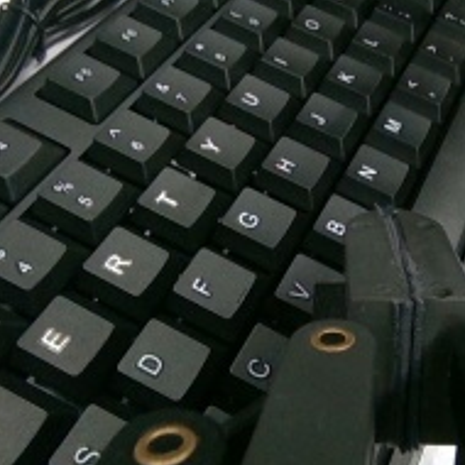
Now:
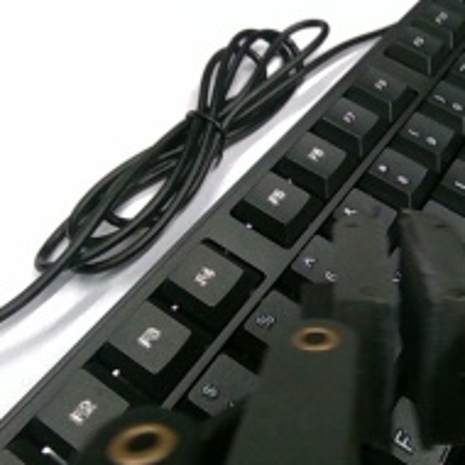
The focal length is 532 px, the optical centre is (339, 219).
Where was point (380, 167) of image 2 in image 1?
[197, 46]
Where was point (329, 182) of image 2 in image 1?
[142, 61]
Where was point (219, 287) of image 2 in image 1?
[14, 160]
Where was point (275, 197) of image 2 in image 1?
[81, 74]
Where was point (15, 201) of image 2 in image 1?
out of view
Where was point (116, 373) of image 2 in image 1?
out of view
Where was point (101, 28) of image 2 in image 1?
out of view
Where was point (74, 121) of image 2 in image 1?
out of view
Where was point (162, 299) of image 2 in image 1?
out of view
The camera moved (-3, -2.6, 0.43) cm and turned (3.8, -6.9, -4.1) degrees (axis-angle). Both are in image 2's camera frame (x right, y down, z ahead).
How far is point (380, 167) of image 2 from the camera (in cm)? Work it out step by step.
In image 1: (197, 46)
Lens distortion: small
Corrected for the turn = (197, 46) rotated by (-3.8, 6.9, 4.1) degrees = (277, 81)
Parallax in x = 277 − 380 = -103 px
Pixels from centre = 277 − 339 = -62 px
Depth = (focal length × move right − pixels from centre × move ahead) ÷ parallax = (532 × (-3) − (-62) × 0.43) ÷ (-103) = (-1596 − (-26.66)) ÷ (-103) = -1569.34 ÷ (-103) = 15.2 cm
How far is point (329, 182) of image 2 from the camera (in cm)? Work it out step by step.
In image 1: (142, 61)
Lens distortion: small
Corrected for the turn = (142, 61) rotated by (-3.8, 6.9, 4.1) degrees = (225, 93)
Parallax in x = 225 − 329 = -104 px
Pixels from centre = 225 − 339 = -114 px
Depth = (focal length × move right − pixels from centre × move ahead) ÷ parallax = (532 × (-3) − (-114) × 0.43) ÷ (-104) = (-1596 − (-49.02)) ÷ (-104) = -1546.98 ÷ (-104) = 14.9 cm
